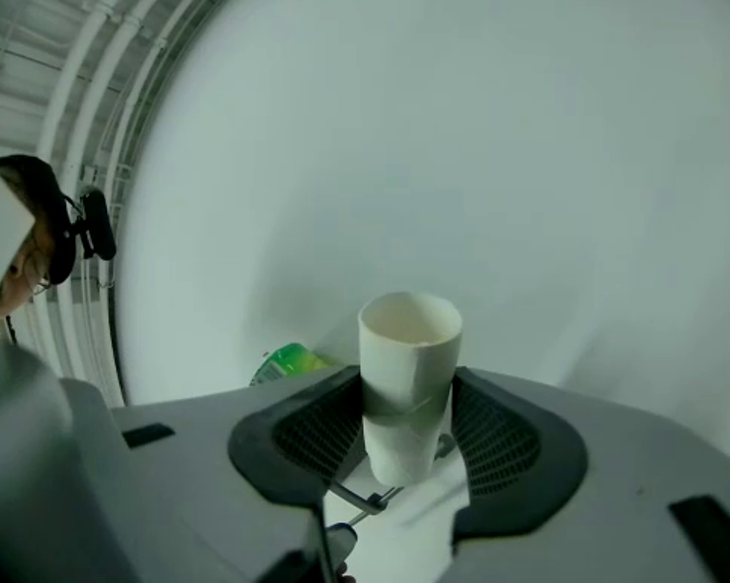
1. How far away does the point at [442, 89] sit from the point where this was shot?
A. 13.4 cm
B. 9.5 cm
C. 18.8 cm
C. 18.8 cm
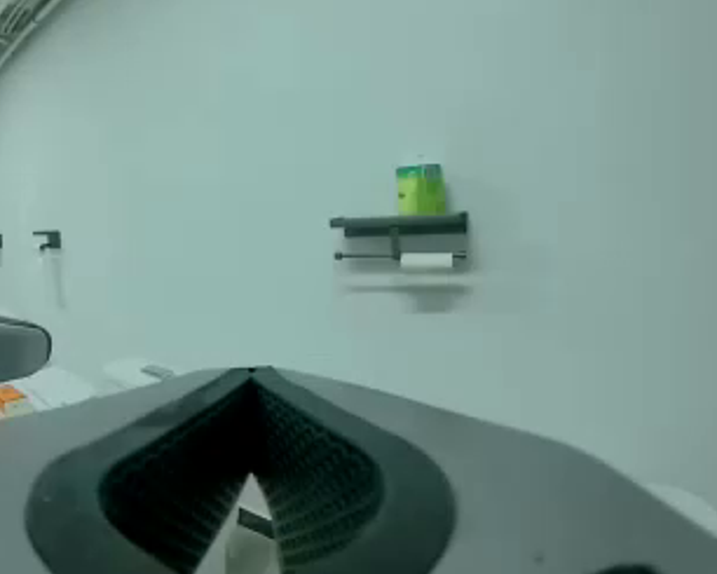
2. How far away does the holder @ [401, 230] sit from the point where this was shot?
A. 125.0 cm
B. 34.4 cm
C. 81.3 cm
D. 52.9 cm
C. 81.3 cm
